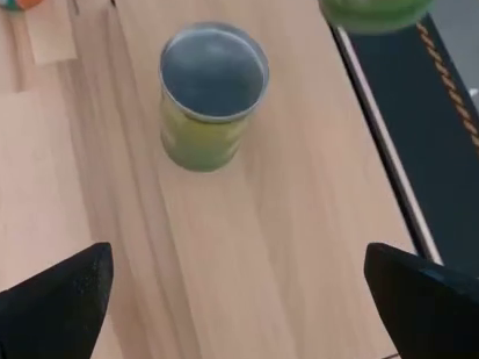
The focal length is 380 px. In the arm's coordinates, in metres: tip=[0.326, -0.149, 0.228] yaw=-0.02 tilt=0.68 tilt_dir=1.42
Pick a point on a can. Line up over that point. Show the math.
Can: pixel (213, 69)
Spot straight below the gripper: (197, 293)
Error right in the image ≈ 0.000 m
Error up in the image ≈ 0.129 m
Image right, in the arm's axes = (cos(yaw), sin(yaw)) = (cos(-0.02), sin(-0.02)) = (1.000, -0.020)
Image up, in the arm's axes = (-sin(yaw), cos(yaw)) = (0.020, 1.000)
Move = error right × image right + error up × image up = 0.000 × (1.000, -0.020) + 0.129 × (0.020, 1.000) = (0.003, 0.129) m
Target = tip + move = (0.326, -0.149) + (0.003, 0.129) = (0.329, -0.020) m
Length of the move = √(0.003² + 0.129²) = 0.129 m
Lined up already (within 0.02 m)? 0.129 ≥ 0.02, so no
